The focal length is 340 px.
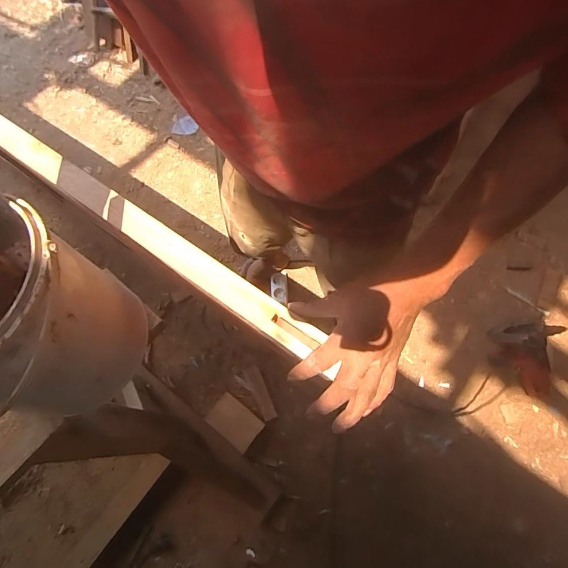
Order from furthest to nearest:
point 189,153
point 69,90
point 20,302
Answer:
point 69,90, point 189,153, point 20,302

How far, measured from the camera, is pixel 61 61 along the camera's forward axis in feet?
5.919

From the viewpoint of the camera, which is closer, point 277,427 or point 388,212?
point 388,212

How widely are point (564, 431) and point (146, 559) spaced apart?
131.1 cm

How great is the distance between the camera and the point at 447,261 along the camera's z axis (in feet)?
1.044

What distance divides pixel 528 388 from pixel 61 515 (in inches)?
58.63

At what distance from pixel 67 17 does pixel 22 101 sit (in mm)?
639

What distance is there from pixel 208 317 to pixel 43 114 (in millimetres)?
1358

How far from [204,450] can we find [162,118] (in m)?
1.437

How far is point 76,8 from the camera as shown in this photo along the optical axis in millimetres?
1938

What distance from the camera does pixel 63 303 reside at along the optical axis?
0.291 m

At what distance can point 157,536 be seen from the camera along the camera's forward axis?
0.963 meters

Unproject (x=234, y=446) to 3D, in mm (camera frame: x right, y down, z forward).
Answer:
(-149, 486, 1018)

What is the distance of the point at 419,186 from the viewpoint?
17.36 inches

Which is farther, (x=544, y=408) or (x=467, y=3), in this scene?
(x=544, y=408)

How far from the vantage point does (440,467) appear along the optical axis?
119.7 cm

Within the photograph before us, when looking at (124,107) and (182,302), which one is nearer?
(182,302)

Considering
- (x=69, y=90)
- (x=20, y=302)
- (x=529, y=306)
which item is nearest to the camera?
(x=20, y=302)

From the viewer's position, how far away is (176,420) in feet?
3.288

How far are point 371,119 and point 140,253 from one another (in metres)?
1.115

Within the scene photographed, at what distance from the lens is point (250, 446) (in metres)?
1.037

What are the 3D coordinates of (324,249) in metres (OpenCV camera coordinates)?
(0.071, -0.060, 0.592)

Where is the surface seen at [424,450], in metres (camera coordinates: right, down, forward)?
(0.448, 0.531, 1.089)
